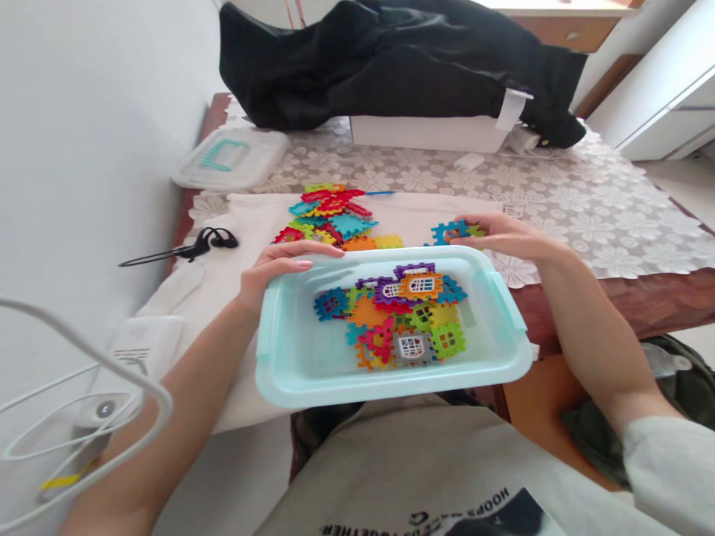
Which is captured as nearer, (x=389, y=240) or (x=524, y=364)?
(x=524, y=364)

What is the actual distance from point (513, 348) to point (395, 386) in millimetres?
116

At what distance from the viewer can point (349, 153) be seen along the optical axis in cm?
53.9

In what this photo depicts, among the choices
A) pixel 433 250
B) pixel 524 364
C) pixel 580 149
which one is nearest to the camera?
pixel 524 364

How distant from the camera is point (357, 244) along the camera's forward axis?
376mm

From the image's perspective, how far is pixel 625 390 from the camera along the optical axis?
0.784 feet

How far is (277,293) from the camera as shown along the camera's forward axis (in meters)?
0.239

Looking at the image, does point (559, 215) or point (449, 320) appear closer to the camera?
point (449, 320)

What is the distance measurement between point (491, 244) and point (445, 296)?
0.106 metres

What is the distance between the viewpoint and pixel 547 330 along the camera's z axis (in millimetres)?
322

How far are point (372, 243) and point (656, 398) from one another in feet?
1.391

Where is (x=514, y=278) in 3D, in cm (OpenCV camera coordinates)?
(26.2, 2.3, 36.0)

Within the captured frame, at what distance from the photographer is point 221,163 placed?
1.713 ft

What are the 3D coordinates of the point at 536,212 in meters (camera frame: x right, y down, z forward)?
(0.359, -0.146, 0.423)

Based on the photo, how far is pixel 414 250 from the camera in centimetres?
26.9

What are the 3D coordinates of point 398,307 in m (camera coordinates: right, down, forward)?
(0.054, 0.066, 0.296)

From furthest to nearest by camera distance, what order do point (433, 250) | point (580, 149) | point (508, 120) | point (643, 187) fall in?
point (580, 149), point (643, 187), point (508, 120), point (433, 250)

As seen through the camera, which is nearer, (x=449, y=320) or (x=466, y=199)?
(x=449, y=320)

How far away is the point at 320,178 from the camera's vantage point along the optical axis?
19.55 inches

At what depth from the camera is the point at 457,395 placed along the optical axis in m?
0.490

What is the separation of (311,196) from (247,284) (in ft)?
0.845

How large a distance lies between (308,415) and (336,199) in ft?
1.777

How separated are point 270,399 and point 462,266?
0.256 m
